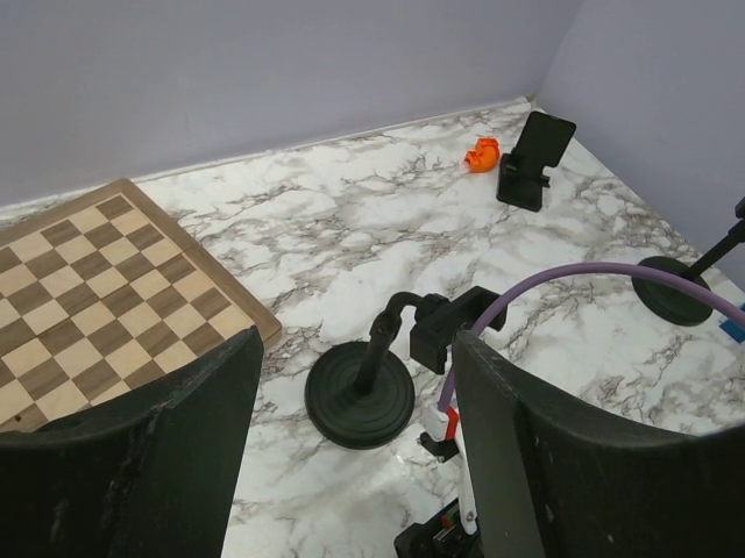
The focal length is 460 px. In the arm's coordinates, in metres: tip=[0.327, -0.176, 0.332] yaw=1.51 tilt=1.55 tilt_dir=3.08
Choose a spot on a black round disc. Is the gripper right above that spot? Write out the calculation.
Black round disc: pixel (357, 421)
Going straight down, the gripper lands at: (307, 528)
Offset right in the picture ≈ 0.040 m
Offset up in the picture ≈ 0.092 m
Picture right, in the arm's axes = (cos(yaw), sin(yaw)) = (cos(1.51), sin(1.51)) = (0.061, 0.998)
Picture up, in the arm's axes = (-sin(yaw), cos(yaw)) = (-0.998, 0.061)
Move = offset right × picture right + offset up × picture up = 0.040 × (0.061, 0.998) + 0.092 × (-0.998, 0.061) = (-0.089, 0.046) m
Goal = tip + move = (0.327, -0.176) + (-0.089, 0.046) = (0.238, -0.130) m
Distance to move = √((-0.089)² + 0.046²) = 0.100 m
Lined up (within 0.02 m)? 0.100 ≥ 0.02, so no
